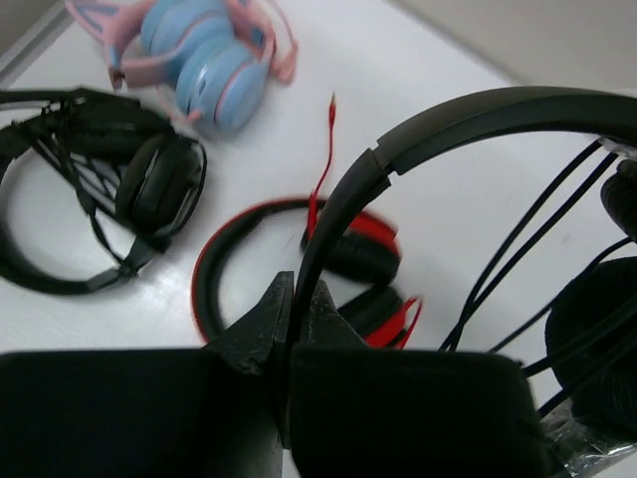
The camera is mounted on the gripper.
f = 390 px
1. Estimate the distance that separates the spot at (245, 100) and the spot at (195, 342). I need it in cm.
About 22.3 centimeters
2. how much deeper in the frame is the spot at (491, 179) than the spot at (195, 342)
I need it in cm.
About 9.2 centimeters
3. How far off is the spot at (315, 139) from whoever took this picture, in cm?
About 41.3 centimeters
4. How much deeper does the spot at (559, 55) sit in the image than the spot at (154, 219), in cm?
About 11.2 centimeters
5. distance from camera to the spot at (245, 100), in cm?
About 35.2 centimeters
6. Compute the depth of the spot at (27, 219) in camera coordinates. I need it in cm.
About 34.4 centimeters
7. I'd like to know the distance between the spot at (491, 179) and the spot at (315, 139). I need it in cm.
About 20.6 centimeters
